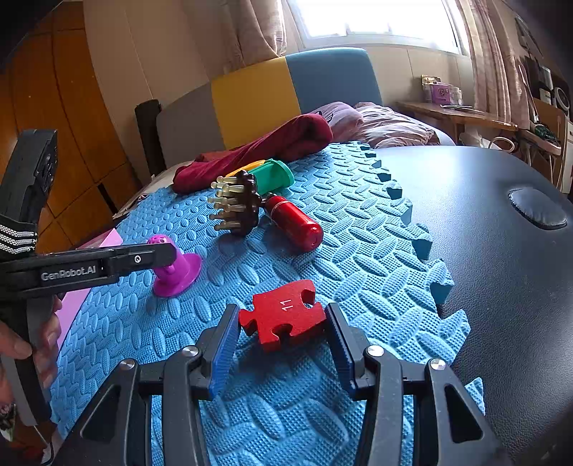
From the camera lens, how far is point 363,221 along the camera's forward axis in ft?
0.618

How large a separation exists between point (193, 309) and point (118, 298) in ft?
0.399

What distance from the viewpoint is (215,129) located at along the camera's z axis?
0.885 metres

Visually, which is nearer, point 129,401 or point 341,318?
point 129,401

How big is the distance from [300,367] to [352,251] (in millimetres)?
96

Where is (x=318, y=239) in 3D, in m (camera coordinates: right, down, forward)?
(0.028, -0.008, 0.165)

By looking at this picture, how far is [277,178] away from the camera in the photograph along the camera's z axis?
0.870 ft

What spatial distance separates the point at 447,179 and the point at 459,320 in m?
0.248

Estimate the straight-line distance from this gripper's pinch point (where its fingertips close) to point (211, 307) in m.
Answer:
0.061

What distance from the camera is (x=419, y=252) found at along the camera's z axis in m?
0.153

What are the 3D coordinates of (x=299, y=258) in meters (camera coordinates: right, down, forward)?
(0.014, 0.006, 0.173)

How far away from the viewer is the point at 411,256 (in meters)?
0.142

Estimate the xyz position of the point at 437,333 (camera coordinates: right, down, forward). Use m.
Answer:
(0.088, 0.047, 0.095)

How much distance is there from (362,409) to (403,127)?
57.6 cm

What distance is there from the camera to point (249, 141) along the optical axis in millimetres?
896

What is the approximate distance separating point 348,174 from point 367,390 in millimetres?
266

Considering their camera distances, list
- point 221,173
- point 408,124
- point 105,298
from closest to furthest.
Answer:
point 105,298, point 221,173, point 408,124

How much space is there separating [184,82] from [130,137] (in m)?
0.570

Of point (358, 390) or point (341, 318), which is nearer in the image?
point (358, 390)

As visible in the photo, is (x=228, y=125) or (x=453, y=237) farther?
(x=228, y=125)

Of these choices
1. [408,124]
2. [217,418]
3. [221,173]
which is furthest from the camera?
[408,124]

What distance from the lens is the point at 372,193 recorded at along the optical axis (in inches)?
8.71

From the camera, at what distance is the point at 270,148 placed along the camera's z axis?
13.25 inches

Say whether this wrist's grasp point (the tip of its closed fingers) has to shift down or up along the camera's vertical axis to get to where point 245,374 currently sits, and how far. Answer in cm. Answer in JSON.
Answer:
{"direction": "down", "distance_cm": 3.4}

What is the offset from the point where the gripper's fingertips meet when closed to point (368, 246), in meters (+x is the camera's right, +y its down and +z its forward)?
(0.067, -0.040, 0.034)

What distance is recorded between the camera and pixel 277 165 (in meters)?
0.256

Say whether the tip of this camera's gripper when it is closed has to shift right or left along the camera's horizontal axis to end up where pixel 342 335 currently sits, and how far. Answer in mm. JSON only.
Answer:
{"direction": "right", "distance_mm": 25}
